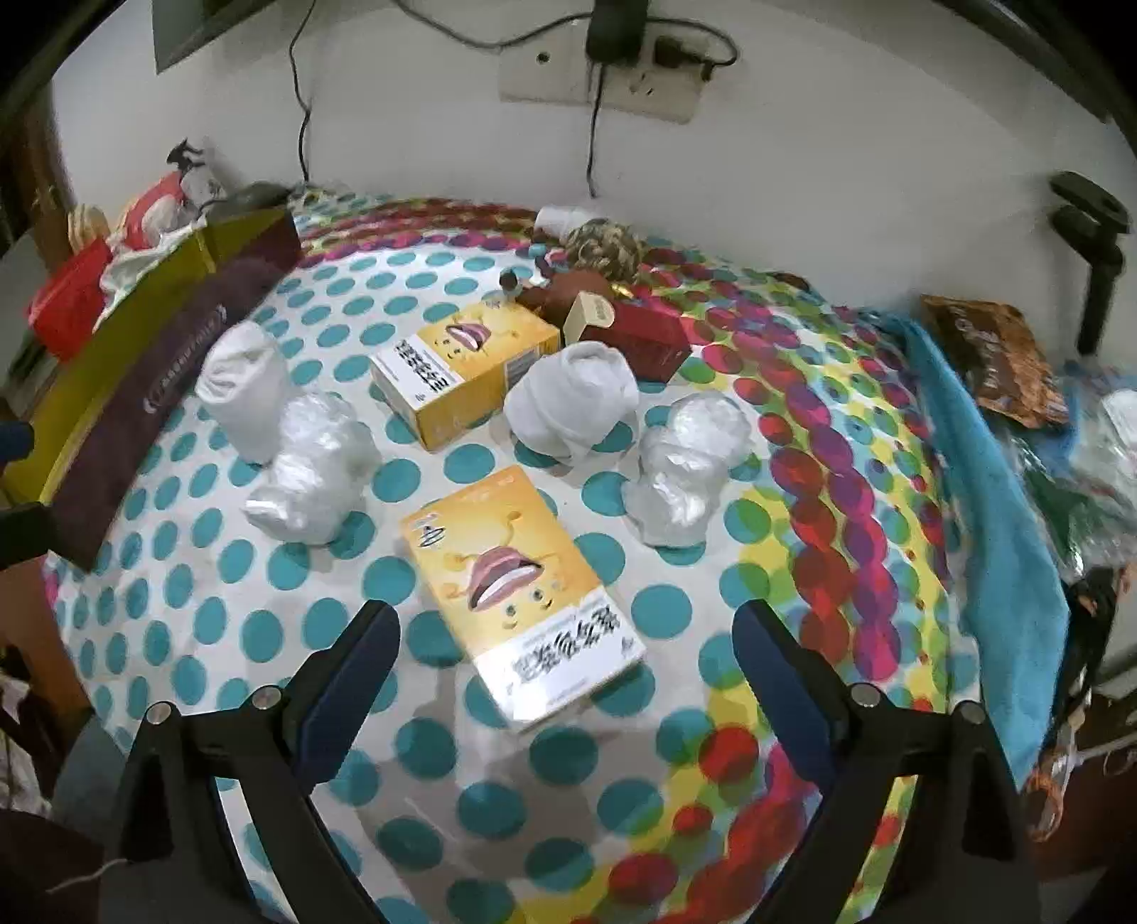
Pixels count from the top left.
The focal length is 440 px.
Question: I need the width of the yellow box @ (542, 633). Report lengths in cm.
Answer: 5.0 cm, roughly.

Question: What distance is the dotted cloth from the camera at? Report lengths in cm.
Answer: The dotted cloth sits about 12.6 cm away.

